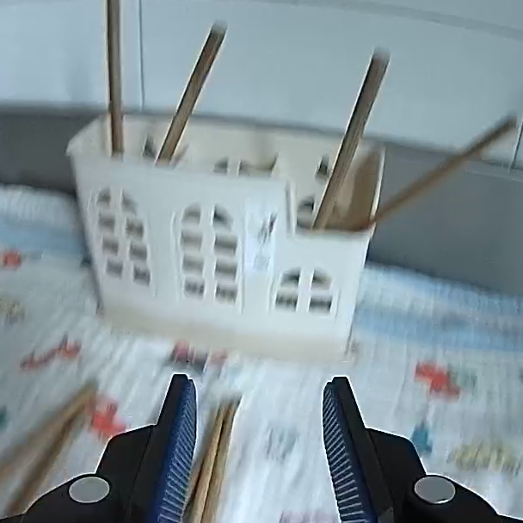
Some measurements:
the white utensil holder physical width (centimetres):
18.6
